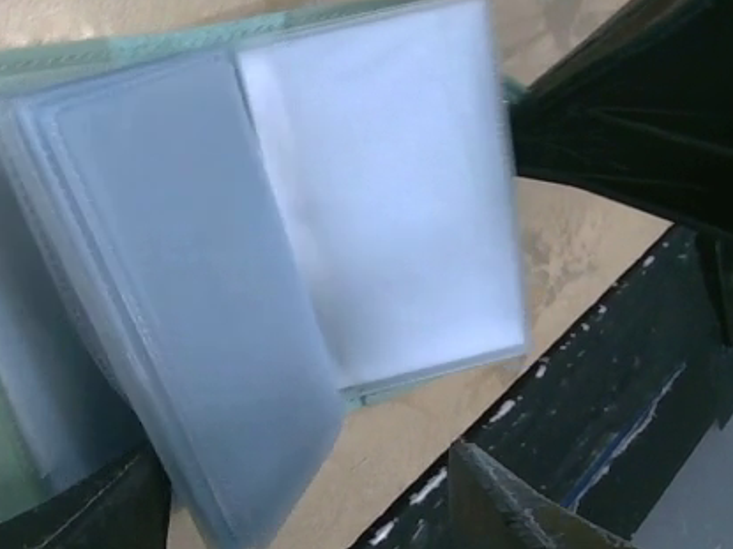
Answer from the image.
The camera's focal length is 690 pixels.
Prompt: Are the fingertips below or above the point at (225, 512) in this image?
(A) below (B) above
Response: B

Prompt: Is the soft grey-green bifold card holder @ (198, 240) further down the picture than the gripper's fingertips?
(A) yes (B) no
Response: B

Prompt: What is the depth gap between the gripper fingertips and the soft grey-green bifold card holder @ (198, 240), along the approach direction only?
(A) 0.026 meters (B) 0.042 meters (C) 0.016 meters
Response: A

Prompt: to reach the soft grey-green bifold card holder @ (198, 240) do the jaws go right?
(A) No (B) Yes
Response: A

